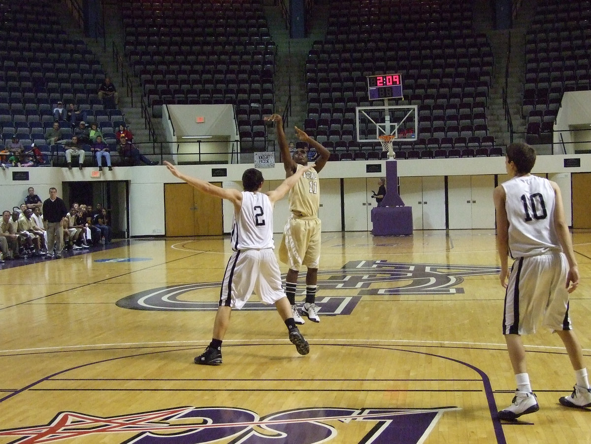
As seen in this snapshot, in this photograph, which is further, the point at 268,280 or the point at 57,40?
the point at 57,40

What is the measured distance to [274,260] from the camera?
5496mm

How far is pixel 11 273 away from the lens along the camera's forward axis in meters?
12.6

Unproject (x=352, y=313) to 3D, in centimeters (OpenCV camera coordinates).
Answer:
(66, 106, 750)

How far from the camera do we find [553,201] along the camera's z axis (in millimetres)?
3854

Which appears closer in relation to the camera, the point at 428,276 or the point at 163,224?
the point at 428,276

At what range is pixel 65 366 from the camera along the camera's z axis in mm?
5441

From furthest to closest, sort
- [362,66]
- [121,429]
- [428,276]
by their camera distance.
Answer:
[362,66]
[428,276]
[121,429]

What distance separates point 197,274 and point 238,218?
6407 mm

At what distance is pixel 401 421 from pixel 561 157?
2118 cm

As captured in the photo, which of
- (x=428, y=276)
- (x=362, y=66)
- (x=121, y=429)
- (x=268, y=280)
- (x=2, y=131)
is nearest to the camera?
(x=121, y=429)

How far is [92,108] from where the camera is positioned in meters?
24.5

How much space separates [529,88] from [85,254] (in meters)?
18.2

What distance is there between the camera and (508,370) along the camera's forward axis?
4871mm

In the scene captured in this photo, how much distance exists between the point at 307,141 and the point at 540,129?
18900 mm

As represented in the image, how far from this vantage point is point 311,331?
6.56m

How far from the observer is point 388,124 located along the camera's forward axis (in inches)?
779

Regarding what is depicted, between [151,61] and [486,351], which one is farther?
[151,61]

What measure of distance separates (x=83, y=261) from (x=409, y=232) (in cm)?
1019

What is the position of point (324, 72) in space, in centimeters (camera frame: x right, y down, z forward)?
(121, -626, 2727)

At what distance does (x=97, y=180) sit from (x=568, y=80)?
18.0 metres

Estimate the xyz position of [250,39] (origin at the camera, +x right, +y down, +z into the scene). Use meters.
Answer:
(-2.02, -8.26, 29.36)

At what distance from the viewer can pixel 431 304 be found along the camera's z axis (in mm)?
7988
